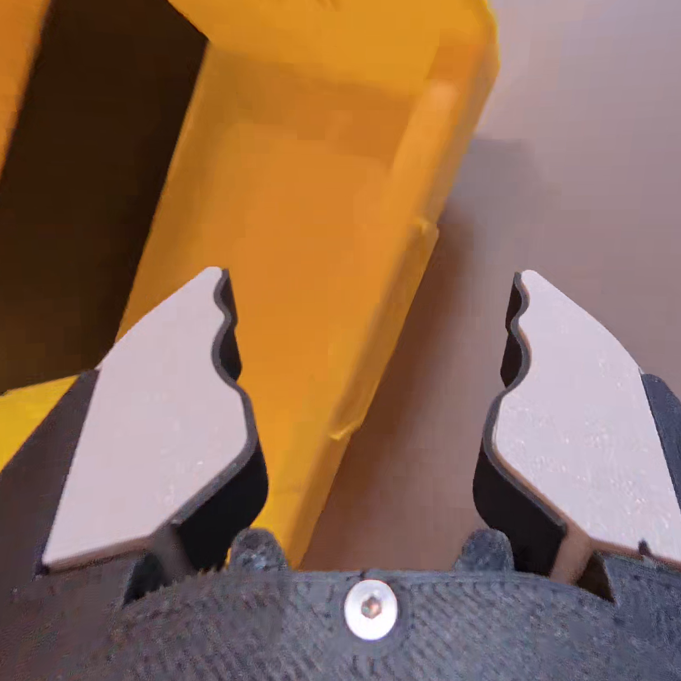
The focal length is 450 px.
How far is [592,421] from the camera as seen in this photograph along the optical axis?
0.076 metres

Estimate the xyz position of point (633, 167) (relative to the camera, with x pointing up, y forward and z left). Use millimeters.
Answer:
(64, 152, -109)

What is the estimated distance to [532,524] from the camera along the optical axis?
0.067m

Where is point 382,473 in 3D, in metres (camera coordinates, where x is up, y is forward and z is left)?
(-0.057, 0.203, -0.020)

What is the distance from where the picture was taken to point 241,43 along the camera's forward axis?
201 mm

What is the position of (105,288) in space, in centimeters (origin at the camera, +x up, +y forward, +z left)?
(2.9, 23.8, 11.7)

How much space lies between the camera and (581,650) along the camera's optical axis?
0.158 feet

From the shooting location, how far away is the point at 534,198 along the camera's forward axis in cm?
16.7

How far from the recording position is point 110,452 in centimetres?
7.7

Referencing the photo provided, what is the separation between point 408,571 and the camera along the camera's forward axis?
201mm

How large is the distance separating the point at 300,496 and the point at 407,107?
0.158 metres

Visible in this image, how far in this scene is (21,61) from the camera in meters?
0.261

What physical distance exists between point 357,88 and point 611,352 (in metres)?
0.159

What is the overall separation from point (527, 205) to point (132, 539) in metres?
0.166

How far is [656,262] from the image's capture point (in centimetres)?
15.2
